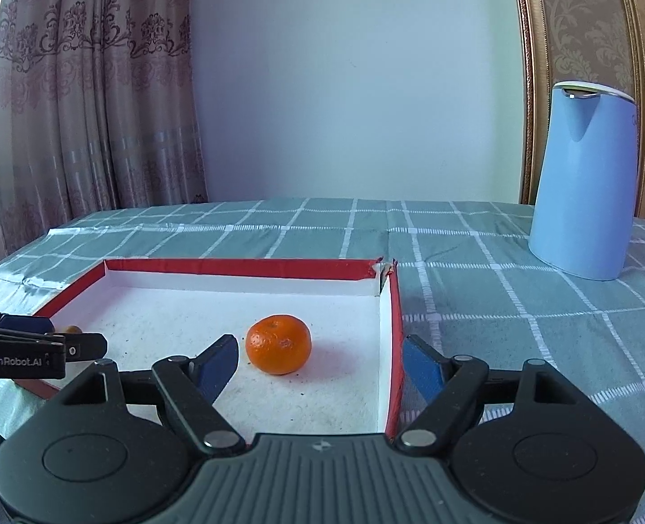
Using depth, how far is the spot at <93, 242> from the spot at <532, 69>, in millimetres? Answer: about 1084 millimeters
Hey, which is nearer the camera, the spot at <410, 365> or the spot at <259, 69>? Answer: the spot at <410, 365>
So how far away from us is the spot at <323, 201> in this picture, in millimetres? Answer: about 624 millimeters
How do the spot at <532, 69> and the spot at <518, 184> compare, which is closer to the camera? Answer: the spot at <532, 69>
